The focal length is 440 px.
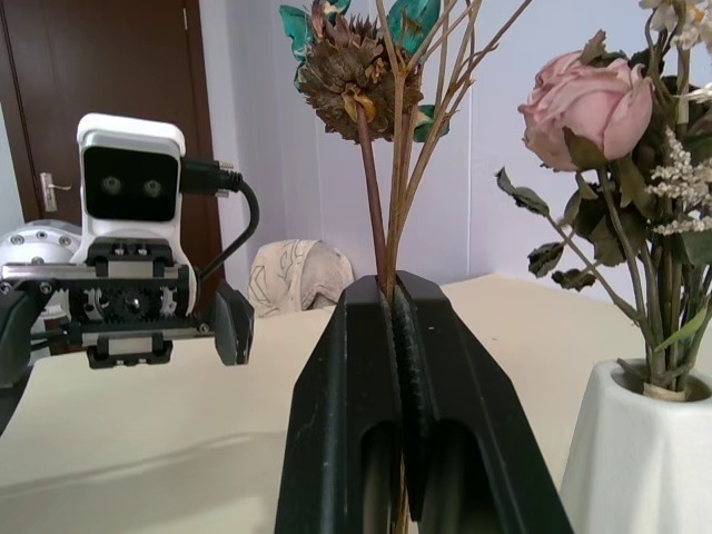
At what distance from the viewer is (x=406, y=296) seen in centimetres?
8.1

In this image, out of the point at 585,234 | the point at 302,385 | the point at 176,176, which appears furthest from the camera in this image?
the point at 176,176

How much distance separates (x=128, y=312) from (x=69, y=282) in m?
0.03

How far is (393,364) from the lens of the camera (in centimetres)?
6.5

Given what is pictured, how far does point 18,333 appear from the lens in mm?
153

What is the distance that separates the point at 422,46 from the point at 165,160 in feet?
0.48

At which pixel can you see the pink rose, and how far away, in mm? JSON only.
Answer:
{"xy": [584, 106], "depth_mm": 147}

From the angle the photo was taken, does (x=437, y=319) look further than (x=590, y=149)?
No

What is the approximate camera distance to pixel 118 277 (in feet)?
0.65

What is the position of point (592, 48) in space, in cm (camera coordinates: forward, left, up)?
(17.4, -9.7, 8.6)

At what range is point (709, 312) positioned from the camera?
5.80 inches

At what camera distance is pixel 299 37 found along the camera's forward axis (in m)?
0.11

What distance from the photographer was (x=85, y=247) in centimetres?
21.4

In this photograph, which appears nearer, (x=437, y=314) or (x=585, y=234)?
(x=437, y=314)

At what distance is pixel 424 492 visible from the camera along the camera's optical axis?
6.4 cm

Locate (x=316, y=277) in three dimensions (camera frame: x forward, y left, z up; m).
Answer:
(1.116, 0.084, -0.035)

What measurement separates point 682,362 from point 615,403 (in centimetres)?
2.8
